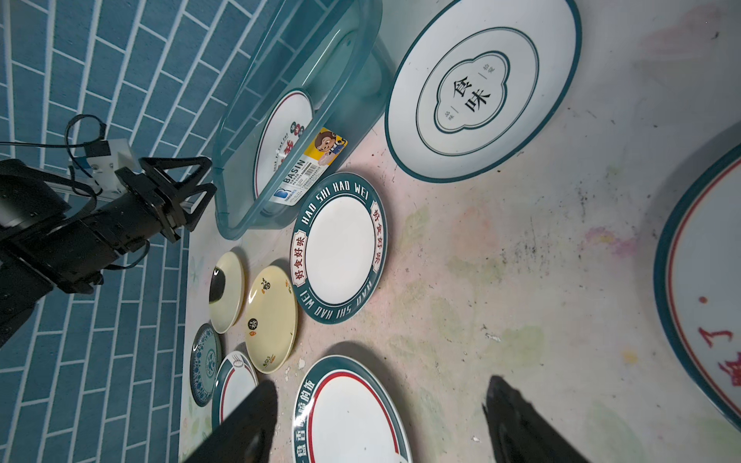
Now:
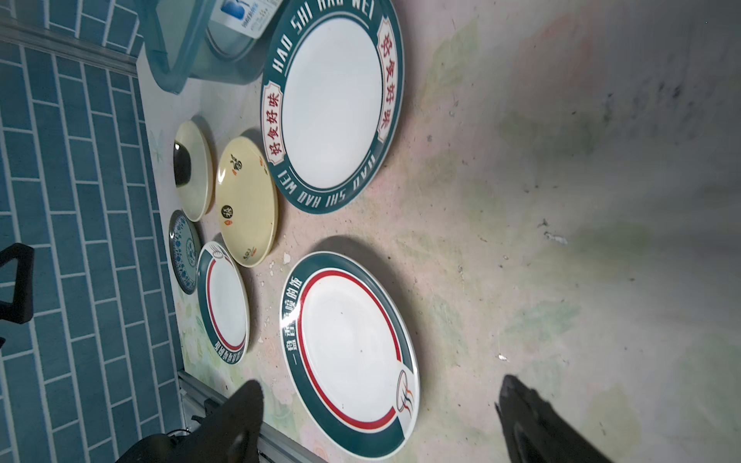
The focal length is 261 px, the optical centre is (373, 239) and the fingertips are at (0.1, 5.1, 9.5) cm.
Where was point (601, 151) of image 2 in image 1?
[505, 281]
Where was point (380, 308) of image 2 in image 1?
[380, 403]
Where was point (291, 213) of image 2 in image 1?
[308, 324]
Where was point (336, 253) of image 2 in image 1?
[344, 356]
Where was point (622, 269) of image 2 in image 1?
[535, 357]
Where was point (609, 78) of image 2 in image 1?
[500, 240]
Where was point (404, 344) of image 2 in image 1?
[400, 435]
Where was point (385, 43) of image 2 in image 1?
[375, 213]
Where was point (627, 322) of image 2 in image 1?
[548, 397]
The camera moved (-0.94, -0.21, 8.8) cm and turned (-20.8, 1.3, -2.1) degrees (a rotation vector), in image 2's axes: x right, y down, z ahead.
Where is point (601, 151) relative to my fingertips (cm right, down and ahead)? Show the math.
Same point in image 1: (505, 281)
Lens distortion: small
With the camera's turn undone = (505, 281) rotated by (20.8, -1.3, 2.1) degrees = (498, 190)
Shift in x = 498 - 601 = -103 px
Pixels from centre = 498 - 373 = 125 px
Depth = (focal length * move right - pixels from centre * move ahead) / shift = (261 * (-0.94) - 125 * 8.8) / (-103) = (-245.34 - 1100) / (-103) = -1345.34 / (-103) = 13.1 cm
Right of the camera: about 11.5 cm
Down from the camera: about -4.1 cm
From the fingertips = (right, down, depth) - fingertips = (11.5, -4.1, 13.1) - (0.1, 5.1, 9.5) = (11.4, -9.2, 3.6) cm
Would closing now pinch that exact spot? no
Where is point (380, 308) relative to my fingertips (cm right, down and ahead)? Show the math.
Same point in image 1: (380, 403)
Lens distortion: small, but non-square pixels can throw off triangulation
Depth by eye: about 22.3 cm
Right of the camera: about 0.6 cm
Down from the camera: about 5.5 cm
From the fingertips = (right, down, depth) - fingertips = (0.6, 5.5, 22.3) - (0.1, 5.1, 9.5) = (0.5, 0.4, 12.8) cm
Would closing now pinch that exact spot? no
